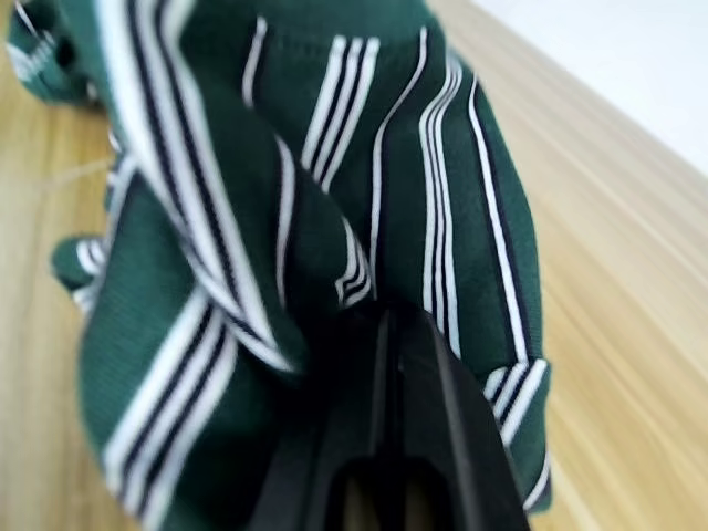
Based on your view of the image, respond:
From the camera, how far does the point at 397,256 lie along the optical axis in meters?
0.102

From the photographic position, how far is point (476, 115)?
0.385 ft

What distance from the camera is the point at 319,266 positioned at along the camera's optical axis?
8.1 centimetres

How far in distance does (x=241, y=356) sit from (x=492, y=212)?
0.084 meters

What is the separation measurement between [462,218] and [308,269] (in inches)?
2.16

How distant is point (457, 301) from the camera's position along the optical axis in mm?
98

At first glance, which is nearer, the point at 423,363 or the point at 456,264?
the point at 423,363

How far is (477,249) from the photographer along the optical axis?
102 millimetres

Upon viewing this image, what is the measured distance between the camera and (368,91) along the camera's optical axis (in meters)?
0.106

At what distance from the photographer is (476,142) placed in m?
0.113

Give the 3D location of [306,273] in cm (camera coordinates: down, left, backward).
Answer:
(-0.3, 1.2, -7.8)

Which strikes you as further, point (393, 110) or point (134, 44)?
point (393, 110)

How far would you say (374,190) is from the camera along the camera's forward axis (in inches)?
4.15

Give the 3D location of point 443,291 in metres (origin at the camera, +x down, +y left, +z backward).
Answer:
(0.002, -0.024, -0.099)

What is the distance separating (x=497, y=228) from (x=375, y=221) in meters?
0.038

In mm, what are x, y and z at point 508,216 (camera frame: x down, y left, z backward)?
(-22, -47, -106)

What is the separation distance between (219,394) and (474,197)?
0.091 meters

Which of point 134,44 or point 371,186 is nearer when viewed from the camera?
point 134,44

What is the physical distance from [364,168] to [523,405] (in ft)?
0.273

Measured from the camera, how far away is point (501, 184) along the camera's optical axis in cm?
11.0

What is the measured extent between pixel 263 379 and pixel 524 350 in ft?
0.236
